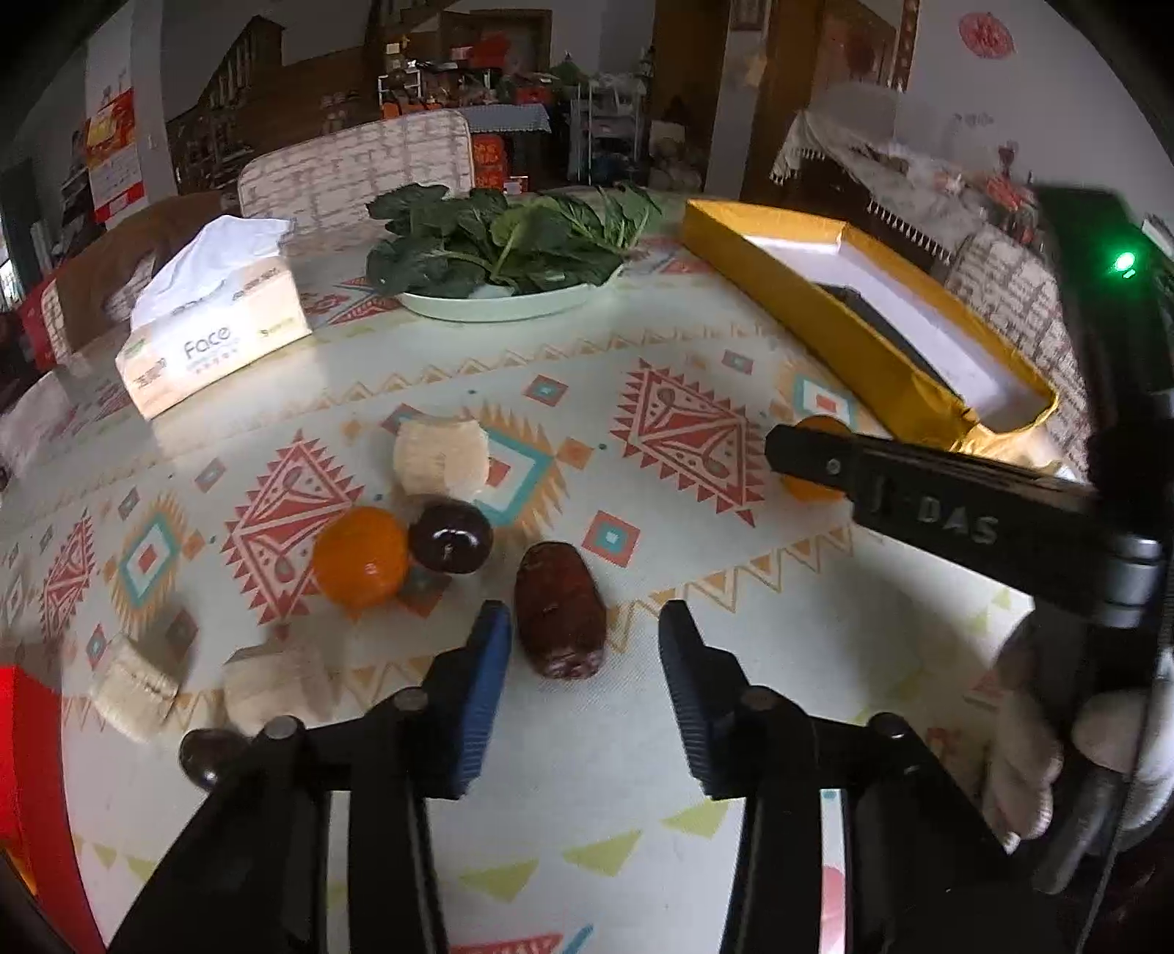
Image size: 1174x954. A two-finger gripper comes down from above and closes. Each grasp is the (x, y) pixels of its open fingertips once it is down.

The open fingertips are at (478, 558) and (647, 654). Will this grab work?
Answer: No

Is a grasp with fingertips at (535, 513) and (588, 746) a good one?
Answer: Yes

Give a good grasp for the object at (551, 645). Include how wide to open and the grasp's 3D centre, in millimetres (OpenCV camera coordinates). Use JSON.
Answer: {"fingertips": [[484, 625], [633, 607]], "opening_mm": 48, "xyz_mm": [-8, 39, 140]}

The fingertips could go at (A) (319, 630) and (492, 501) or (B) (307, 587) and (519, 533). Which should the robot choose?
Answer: B

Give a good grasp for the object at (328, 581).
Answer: [[298, 602], [523, 518]]

